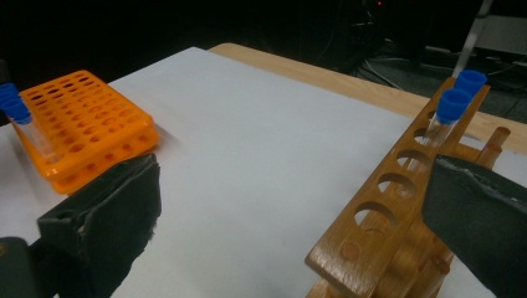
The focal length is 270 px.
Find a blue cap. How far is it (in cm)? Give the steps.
Location: (454, 102)
Edge pixels: (441, 121), (461, 90)
Span in pixels = √((461 - 441)² + (121 - 90)²) = 37 px
Real span ≈ 2.2 cm
Depth = focal length · real span / span in pixels = 270 · 2.2 / 37 = 16.1 cm
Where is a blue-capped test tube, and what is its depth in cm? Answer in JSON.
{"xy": [14, 107], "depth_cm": 23.5}
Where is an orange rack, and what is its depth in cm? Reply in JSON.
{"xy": [97, 128], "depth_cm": 31.9}
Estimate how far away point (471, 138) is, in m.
0.32
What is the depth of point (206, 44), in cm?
140.7
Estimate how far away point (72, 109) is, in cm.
35.7
